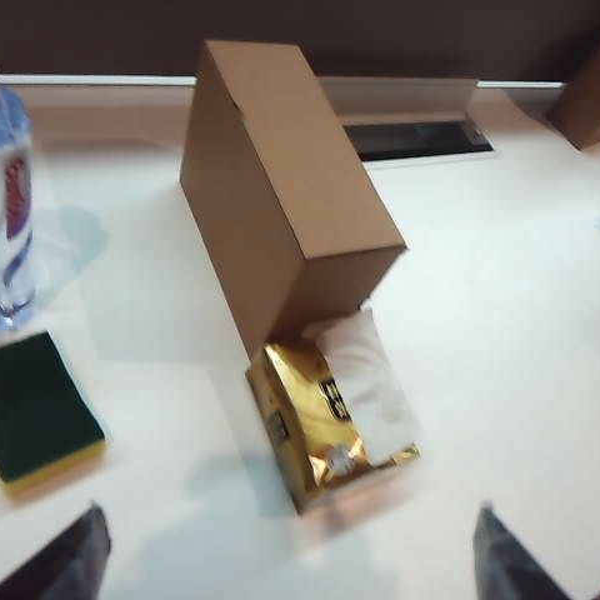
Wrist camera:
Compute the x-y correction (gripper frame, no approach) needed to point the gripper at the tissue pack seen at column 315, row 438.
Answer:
To center the tissue pack seen at column 315, row 438 on the tool axis, the gripper moves 1.6 cm to the left and 23.3 cm down.
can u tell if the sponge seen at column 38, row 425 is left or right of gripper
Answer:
Horizontally, the sponge seen at column 38, row 425 is offset from the gripper to the left.
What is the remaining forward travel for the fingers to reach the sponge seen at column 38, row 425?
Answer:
Along where the gripper points, the separation between its tips and the sponge seen at column 38, row 425 is 24.6 cm.
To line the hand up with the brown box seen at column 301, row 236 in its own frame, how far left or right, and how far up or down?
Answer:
To line the gripper up with the brown box seen at column 301, row 236 in its own frame, it should move 2.4 cm to the left and 7.6 cm down.
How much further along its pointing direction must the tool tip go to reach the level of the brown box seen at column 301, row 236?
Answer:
The approach depth from the fingertips to the brown box seen at column 301, row 236 is about 31.0 cm.
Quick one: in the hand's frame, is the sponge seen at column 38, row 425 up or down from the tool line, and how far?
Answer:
The up/down offset of the sponge seen at column 38, row 425 from the tool axis, in the gripper's own frame, is 19.5 cm down.
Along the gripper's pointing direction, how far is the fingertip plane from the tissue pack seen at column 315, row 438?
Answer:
In the pointing direction, the distance still to close between the jaws and the tissue pack seen at column 315, row 438 is 27.6 cm.
